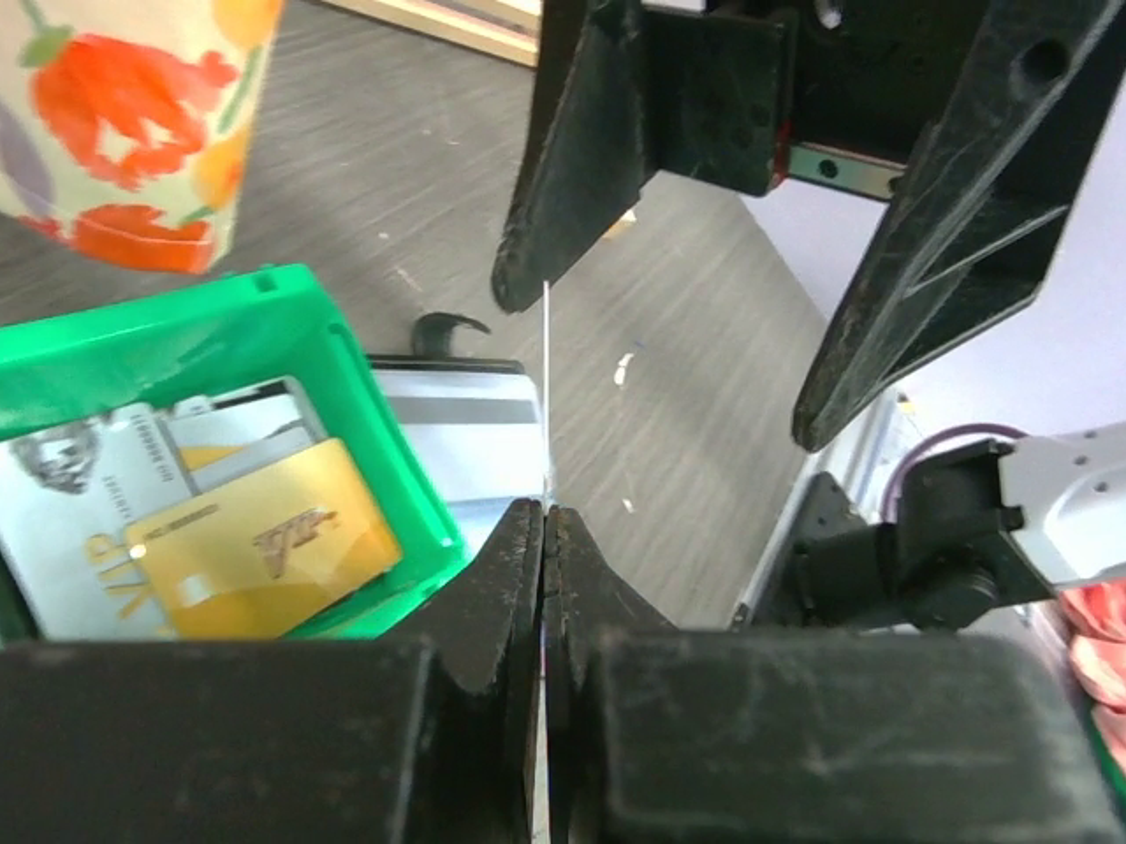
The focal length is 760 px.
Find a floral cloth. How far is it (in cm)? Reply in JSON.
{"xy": [73, 104], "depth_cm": 17.0}
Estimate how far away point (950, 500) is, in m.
0.407
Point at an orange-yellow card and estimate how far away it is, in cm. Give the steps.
Position in the image: (275, 544)
Opposite edges: (158, 600), (378, 505)
Size in the image = √((378 − 158)² + (600 − 505)²) = 240 px
Real size ≈ 8.3 cm
Distance = focal length × real size / size in the image = 760 × 8.3 / 240 = 26.3 cm
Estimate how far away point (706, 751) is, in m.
0.031
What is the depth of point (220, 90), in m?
0.171
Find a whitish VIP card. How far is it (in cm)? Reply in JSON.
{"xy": [67, 482], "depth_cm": 22.7}
